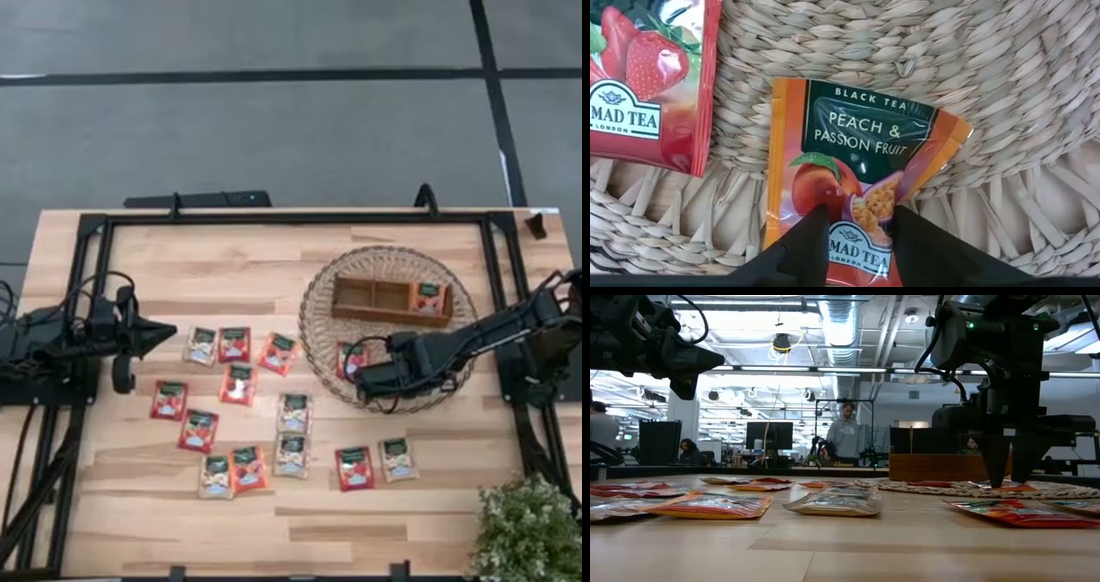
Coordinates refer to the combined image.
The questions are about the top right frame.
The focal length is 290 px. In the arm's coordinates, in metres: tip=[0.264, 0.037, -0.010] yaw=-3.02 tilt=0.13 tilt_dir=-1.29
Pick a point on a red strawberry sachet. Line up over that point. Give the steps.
Red strawberry sachet: pixel (634, 83)
Spot straight below the gripper: (860, 214)
Error right in the image ≈ -0.078 m
Error up in the image ≈ 0.048 m
Image right, in the arm's axes = (cos(yaw), sin(yaw)) = (cos(-3.02), sin(-3.02)) = (-0.993, -0.121)
Image up, in the arm's axes = (-sin(yaw), cos(yaw)) = (0.121, -0.993)
Move = error right * image right + error up * image up = -0.078 * (-0.993, -0.121) + 0.048 * (0.121, -0.993) = (0.083, -0.038) m
New position = tip + move = (0.264, 0.037) + (0.083, -0.038) = (0.347, -0.001) m
Distance to move = sqrt(0.083^2 + (-0.038)^2) = 0.091 m
Lined up before the move (within 0.02 m)? 0.091 >= 0.02, so no
